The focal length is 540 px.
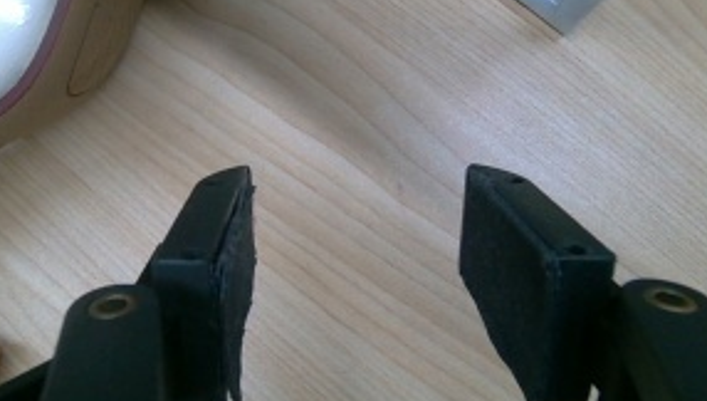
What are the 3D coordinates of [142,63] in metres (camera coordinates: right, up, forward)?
(-0.074, 0.048, 0.180)

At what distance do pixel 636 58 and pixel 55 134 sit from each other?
210 mm

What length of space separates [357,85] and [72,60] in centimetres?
9.5

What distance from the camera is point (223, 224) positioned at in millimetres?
83

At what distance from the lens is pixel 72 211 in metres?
0.173

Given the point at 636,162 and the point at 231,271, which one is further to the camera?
the point at 636,162

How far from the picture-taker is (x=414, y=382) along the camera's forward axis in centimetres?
18.2

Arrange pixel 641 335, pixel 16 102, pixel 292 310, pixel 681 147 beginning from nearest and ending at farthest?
pixel 641 335 < pixel 16 102 < pixel 292 310 < pixel 681 147

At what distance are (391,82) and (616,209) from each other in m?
0.091

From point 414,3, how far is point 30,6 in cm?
12.9

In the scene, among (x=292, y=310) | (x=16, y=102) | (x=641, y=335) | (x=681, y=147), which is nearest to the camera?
(x=641, y=335)

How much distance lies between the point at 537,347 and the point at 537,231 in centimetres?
1.6

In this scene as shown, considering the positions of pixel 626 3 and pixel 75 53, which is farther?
pixel 626 3

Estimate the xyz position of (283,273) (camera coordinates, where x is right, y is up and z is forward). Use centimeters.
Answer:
(-2.4, -2.4, 18.0)

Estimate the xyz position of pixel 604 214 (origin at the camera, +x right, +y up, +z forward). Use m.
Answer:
(0.088, -0.005, 0.196)

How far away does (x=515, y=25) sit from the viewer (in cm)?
19.8

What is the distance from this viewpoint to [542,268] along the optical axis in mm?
74

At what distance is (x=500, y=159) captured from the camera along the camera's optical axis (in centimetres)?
19.3

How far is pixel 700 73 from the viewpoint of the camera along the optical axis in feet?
0.674

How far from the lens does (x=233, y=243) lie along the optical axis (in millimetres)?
83

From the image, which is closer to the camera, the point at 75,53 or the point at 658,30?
the point at 75,53

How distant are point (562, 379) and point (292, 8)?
0.503ft

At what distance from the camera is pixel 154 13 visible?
182mm
